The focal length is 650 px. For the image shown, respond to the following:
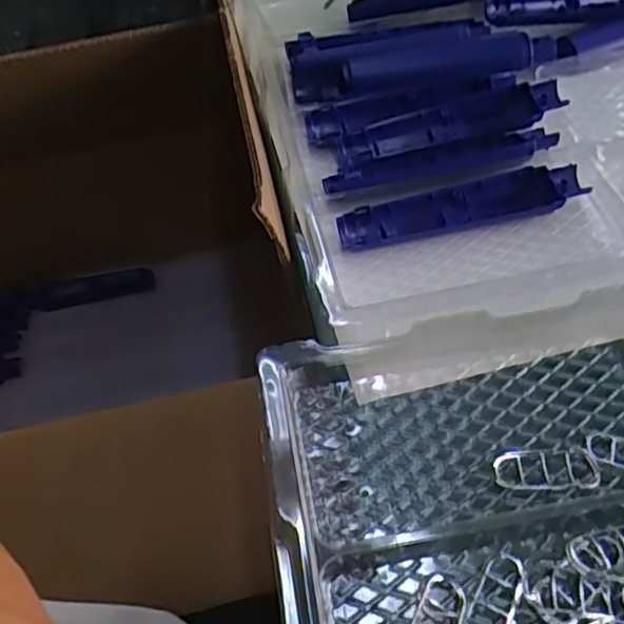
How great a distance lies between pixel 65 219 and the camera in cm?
80.2

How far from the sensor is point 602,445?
1.143 ft

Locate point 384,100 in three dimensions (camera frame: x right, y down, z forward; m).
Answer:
(0.058, -0.168, 0.520)

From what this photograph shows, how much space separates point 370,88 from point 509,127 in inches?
4.58

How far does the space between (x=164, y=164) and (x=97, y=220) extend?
0.127 meters

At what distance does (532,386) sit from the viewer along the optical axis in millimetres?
374

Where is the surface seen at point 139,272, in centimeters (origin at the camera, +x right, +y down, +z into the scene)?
(-22.9, -5.3, 86.9)

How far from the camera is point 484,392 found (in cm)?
37.3

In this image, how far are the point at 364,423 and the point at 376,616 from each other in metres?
0.101

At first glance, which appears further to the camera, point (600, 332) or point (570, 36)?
point (570, 36)

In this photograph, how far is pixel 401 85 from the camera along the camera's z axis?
0.527m

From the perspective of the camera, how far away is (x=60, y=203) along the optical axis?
0.780 meters

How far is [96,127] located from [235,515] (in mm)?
422

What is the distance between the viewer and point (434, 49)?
1.821 ft

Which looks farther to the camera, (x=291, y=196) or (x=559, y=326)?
(x=291, y=196)

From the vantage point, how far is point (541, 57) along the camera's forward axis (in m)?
0.537

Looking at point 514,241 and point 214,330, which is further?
point 214,330

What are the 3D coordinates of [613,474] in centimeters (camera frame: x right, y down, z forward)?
(15.7, 8.4, 33.9)

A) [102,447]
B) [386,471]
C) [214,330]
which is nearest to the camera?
[386,471]

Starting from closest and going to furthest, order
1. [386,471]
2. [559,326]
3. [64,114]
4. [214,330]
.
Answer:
[386,471] < [559,326] < [64,114] < [214,330]

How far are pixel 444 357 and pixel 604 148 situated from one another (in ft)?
0.756

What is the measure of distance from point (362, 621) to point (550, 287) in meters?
0.226

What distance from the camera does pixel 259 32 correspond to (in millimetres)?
614
